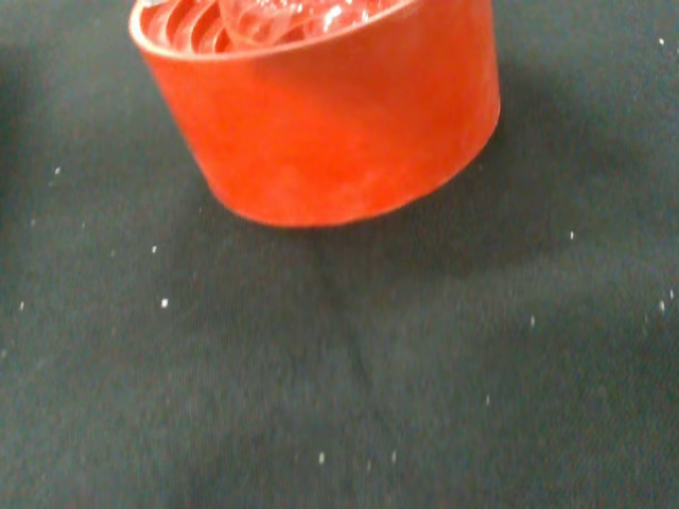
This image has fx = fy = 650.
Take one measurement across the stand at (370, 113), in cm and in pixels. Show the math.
Actual size: about 8.9 cm
Edge pixels: (173, 113), (499, 113)
Size in the image = 499 - 173 = 326 px
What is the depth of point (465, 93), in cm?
16.4
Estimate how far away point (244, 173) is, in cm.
16.6
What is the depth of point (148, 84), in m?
0.26
